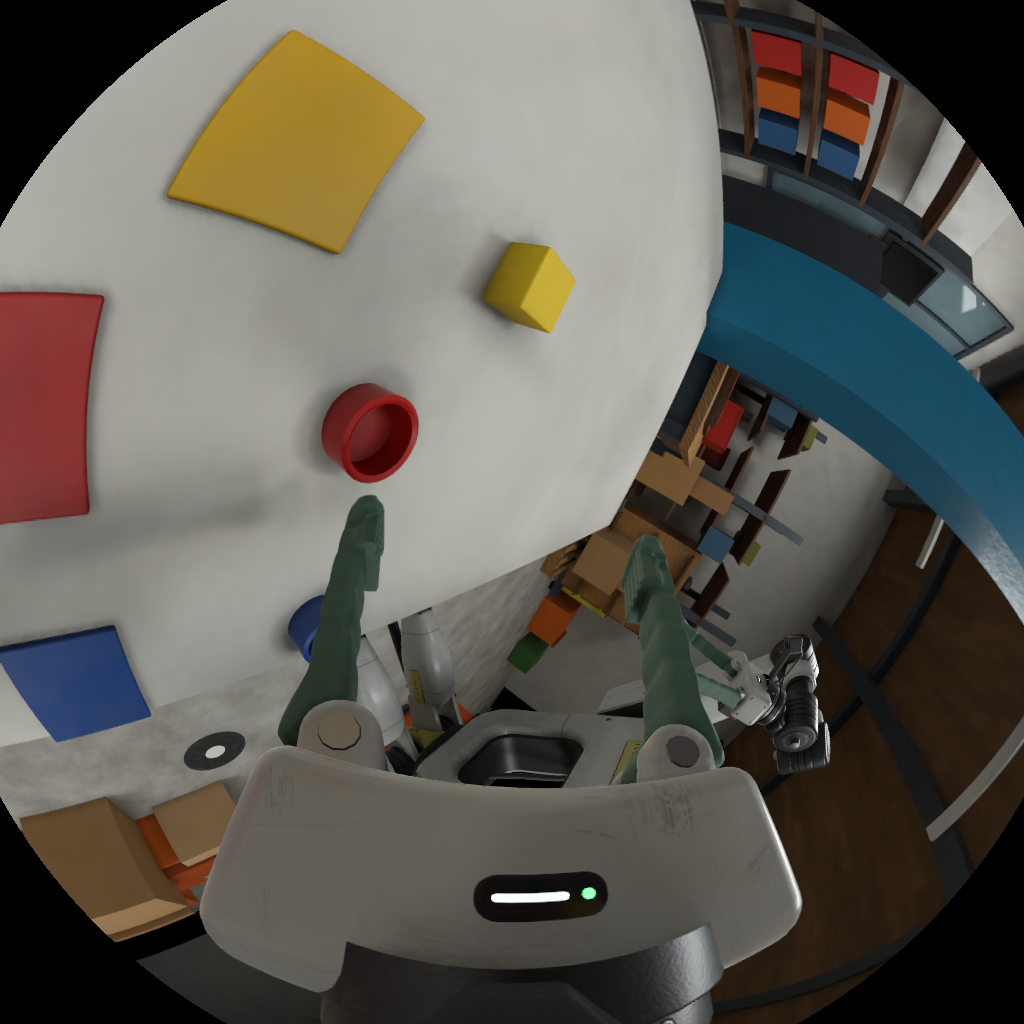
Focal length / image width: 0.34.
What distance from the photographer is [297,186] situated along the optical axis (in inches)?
3.17

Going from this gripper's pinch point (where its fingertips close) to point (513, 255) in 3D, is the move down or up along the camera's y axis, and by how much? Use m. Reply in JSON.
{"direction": "up", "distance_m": 0.190}

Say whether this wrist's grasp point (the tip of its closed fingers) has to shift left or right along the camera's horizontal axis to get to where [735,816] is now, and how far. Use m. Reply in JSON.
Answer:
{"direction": "right", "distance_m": 0.042}

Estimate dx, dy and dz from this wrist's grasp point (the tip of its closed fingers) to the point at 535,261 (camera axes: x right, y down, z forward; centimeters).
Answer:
(1.7, -17.9, 1.3)

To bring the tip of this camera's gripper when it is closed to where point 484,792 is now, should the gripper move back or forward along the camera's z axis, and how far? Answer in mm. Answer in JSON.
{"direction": "back", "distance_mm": 131}

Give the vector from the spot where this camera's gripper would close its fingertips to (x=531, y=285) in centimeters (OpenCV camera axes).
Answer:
(1.4, -16.0, 1.7)

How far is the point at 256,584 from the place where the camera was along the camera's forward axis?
0.590 ft

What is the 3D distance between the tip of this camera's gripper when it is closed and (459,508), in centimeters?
17.1

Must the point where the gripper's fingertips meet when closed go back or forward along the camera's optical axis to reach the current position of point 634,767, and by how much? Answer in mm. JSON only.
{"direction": "back", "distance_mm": 109}

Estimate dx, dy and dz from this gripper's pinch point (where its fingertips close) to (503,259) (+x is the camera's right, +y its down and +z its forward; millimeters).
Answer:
(-4, -190, 24)

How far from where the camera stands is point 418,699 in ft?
2.496

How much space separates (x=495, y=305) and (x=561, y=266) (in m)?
0.055

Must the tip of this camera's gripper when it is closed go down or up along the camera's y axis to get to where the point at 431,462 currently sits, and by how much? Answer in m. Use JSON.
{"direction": "up", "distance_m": 0.054}

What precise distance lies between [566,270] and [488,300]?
0.203ft

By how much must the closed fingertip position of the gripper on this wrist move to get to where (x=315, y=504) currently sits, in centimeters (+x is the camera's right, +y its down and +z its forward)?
(-12.0, -2.0, 1.9)

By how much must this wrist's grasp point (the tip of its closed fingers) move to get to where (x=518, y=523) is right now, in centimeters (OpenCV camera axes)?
(1.1, 0.0, 30.8)

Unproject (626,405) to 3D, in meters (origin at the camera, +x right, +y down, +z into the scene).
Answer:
(0.215, -0.200, 0.619)

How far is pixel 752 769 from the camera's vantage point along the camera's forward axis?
3.266m

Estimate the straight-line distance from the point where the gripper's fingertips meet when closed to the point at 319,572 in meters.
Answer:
0.147

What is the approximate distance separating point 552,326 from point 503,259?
0.063 m
